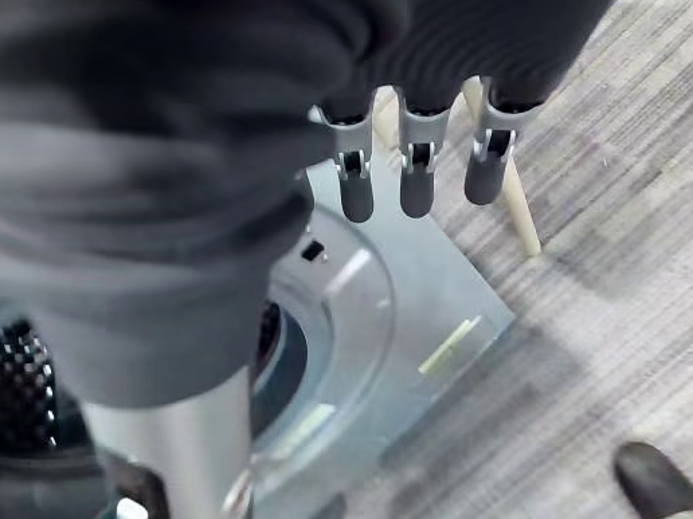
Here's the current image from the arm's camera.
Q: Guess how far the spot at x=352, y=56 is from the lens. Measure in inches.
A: That's 2.5 inches.
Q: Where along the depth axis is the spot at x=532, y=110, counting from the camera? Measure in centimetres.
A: Roughly 12.2 centimetres from the viewpoint.
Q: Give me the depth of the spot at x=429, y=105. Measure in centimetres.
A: Depth: 13.1 centimetres.
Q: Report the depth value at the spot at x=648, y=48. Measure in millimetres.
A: About 653 millimetres from the camera.
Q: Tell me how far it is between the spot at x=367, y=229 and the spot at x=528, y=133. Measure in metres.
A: About 0.491 metres.
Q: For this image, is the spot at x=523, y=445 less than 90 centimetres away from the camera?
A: yes
